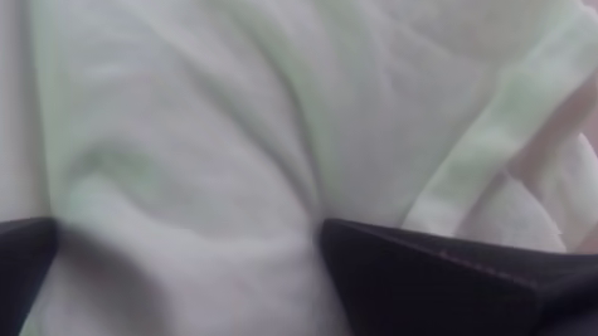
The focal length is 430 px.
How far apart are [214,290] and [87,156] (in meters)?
0.045

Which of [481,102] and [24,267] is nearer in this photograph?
[24,267]

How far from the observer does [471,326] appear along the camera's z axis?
6.1 centimetres

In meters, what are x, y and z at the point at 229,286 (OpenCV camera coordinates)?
(-0.015, 0.028, 0.099)

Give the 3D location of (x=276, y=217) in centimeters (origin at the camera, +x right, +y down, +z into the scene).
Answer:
(-0.5, 1.2, 10.7)

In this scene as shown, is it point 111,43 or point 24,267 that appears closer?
point 24,267

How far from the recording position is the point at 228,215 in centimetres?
10.2

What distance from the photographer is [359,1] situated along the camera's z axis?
0.398ft

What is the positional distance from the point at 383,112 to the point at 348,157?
1.6 centimetres

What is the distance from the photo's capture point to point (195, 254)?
0.097m

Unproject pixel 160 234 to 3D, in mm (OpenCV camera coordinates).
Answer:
(-32, 16, 96)

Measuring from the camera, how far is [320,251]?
0.110 metres

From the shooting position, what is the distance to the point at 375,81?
0.384ft

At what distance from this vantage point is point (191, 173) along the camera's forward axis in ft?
0.330

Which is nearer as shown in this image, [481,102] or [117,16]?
[117,16]

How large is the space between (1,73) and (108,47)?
0.034 meters

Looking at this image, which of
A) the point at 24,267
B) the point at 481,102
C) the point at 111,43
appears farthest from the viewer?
the point at 481,102

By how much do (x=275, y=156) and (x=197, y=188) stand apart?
0.070 feet

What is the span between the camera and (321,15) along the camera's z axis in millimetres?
118

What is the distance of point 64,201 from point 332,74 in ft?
0.253

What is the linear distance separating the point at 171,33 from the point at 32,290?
74 mm

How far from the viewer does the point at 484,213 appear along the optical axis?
120 mm

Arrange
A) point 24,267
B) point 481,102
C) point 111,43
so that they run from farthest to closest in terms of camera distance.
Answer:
1. point 481,102
2. point 111,43
3. point 24,267
